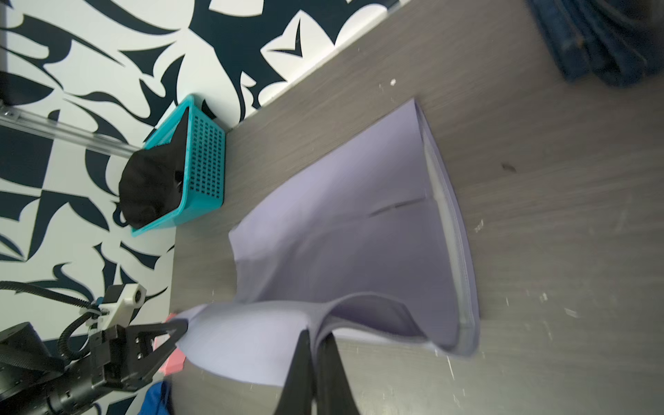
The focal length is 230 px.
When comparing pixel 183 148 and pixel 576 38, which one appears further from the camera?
pixel 183 148

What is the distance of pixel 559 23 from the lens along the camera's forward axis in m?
0.210

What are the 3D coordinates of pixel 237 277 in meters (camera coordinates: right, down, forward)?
(-0.165, 0.131, 0.479)

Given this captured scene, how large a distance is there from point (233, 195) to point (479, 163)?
47.0 centimetres

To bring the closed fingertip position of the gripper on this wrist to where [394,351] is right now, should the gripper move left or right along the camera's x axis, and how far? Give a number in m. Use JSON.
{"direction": "right", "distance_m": 0.090}

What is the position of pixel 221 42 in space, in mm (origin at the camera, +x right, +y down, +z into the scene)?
(-172, -280, 416)

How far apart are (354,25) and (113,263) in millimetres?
804

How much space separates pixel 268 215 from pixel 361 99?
0.250 metres

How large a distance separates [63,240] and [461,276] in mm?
856

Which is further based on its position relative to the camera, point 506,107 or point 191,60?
point 191,60

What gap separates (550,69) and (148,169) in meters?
0.867

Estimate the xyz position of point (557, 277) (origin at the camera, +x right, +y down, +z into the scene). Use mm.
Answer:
(203, 54, 196)

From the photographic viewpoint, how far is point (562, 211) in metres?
0.201

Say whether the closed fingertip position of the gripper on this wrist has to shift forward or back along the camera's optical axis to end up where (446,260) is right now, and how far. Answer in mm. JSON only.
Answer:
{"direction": "forward", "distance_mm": 155}

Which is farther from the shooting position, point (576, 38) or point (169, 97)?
point (169, 97)

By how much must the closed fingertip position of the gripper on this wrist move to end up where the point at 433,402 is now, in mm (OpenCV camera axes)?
(120, 134, 143)

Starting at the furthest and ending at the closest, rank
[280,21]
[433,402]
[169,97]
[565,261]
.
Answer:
[169,97] → [280,21] → [433,402] → [565,261]

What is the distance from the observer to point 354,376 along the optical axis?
0.293m

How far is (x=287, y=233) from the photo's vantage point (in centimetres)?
40.9

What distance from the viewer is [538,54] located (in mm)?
229

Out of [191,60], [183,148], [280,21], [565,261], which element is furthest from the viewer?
[183,148]

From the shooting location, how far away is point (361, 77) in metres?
0.364

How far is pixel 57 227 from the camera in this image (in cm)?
57.7

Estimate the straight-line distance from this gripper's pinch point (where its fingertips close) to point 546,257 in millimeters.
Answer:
228

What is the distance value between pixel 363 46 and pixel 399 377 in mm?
436

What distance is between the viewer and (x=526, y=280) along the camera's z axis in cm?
20.8

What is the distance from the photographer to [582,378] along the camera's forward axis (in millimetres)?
179
